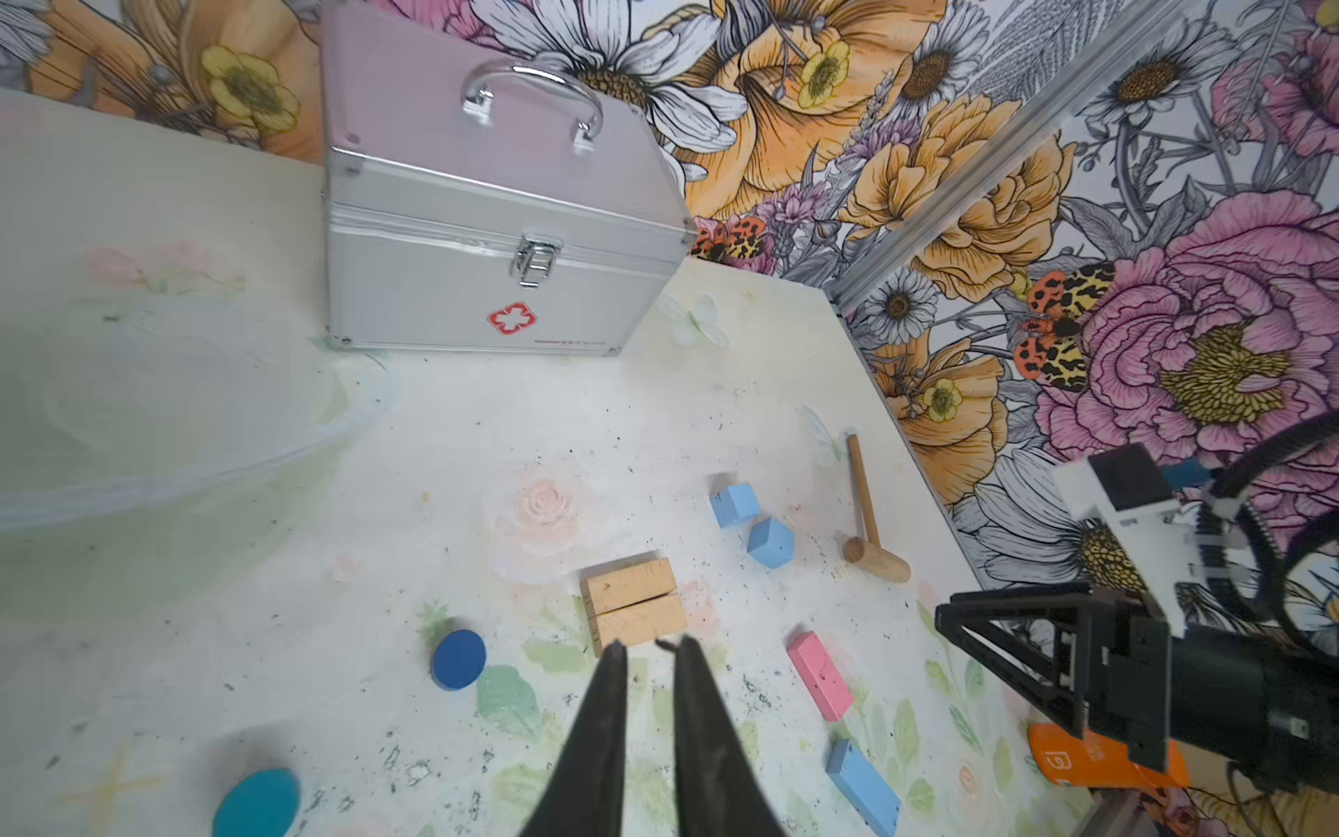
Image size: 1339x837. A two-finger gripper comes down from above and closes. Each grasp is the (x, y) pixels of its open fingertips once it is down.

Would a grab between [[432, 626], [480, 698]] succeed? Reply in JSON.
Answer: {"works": true}

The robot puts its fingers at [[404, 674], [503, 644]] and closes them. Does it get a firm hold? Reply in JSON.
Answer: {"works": true}

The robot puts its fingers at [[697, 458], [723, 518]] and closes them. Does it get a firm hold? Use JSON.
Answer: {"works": false, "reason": "finger_hits_object"}

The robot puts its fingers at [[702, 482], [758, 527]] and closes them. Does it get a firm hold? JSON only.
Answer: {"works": false, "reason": "blocked"}

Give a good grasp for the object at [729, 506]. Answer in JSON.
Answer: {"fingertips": [[718, 483], [744, 536]]}

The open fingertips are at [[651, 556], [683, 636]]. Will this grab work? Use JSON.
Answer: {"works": true}

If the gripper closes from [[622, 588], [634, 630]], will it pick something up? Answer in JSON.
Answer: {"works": false, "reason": "too_narrow"}

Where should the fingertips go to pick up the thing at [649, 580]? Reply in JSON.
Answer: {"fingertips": [[619, 559], [646, 660]]}

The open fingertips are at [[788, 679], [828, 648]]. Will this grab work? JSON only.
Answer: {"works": true}

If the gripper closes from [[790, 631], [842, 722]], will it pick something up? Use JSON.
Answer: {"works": true}

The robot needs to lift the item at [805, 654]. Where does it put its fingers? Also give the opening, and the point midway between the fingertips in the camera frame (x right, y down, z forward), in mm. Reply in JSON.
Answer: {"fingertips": [[778, 674], [850, 678]], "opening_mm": 88, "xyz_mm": [144, 226, 415]}

